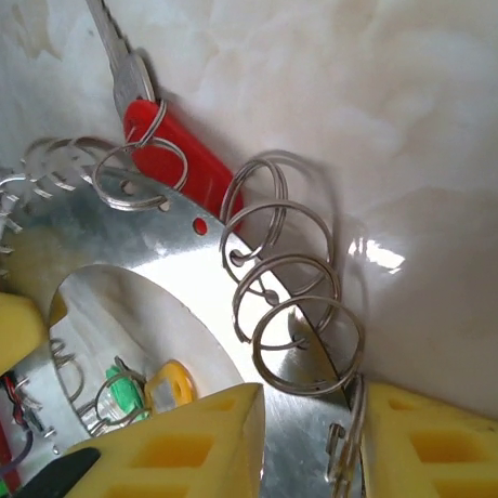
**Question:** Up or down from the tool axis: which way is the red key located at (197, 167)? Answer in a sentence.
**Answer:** To aim directly at the red key located at (197, 167), the end effector must shift, in its own frame, up.

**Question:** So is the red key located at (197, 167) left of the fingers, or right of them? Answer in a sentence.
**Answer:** It's left for the red key located at (197, 167).

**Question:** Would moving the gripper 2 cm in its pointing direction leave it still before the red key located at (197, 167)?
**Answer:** Yes

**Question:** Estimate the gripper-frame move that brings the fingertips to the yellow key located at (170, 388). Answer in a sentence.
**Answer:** Move 5.4 cm to the left, 4.9 cm down and 5.4 cm forward.

